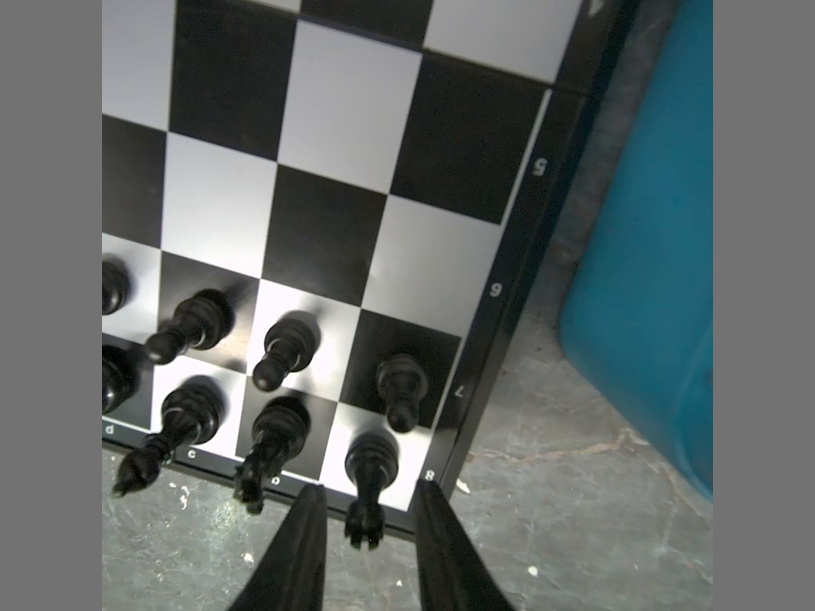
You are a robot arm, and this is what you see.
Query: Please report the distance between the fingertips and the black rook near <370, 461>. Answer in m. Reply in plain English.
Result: I estimate 0.014 m.
